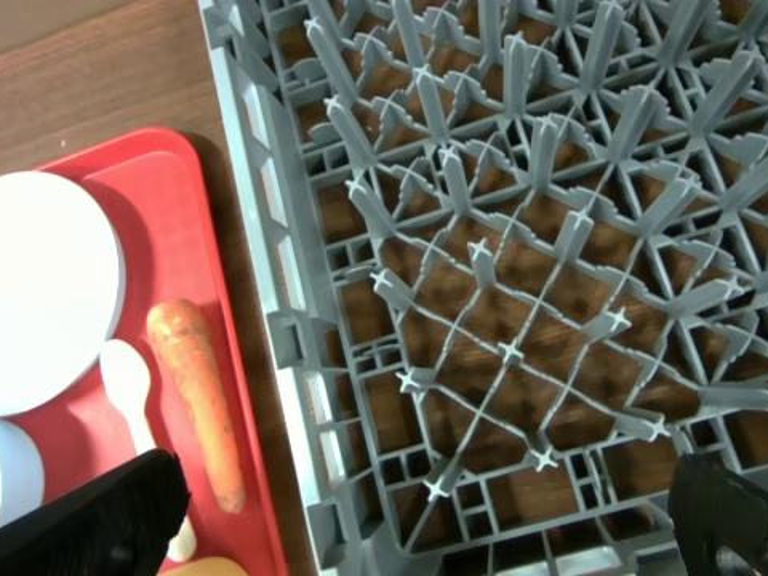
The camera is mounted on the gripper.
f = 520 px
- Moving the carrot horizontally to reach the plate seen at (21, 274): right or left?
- Left.
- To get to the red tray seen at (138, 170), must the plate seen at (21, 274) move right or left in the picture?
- Right.
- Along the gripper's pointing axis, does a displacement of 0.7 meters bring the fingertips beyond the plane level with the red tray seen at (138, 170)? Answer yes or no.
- Yes.
